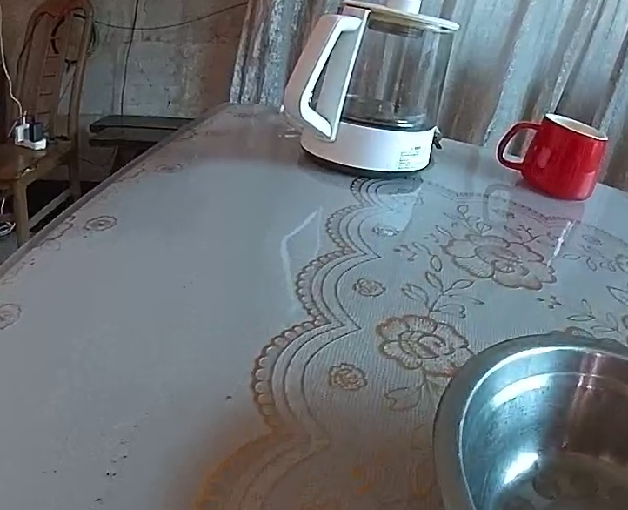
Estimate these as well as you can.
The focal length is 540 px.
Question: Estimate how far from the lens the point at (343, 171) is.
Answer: Approximately 52.6 cm.

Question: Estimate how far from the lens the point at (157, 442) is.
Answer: Approximately 21.6 cm.

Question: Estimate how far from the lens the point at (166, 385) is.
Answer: Approximately 24.7 cm.

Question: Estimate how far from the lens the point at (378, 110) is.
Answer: Approximately 50.9 cm.

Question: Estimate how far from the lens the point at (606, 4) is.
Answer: Approximately 140.1 cm.

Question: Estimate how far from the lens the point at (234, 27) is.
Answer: Approximately 177.2 cm.

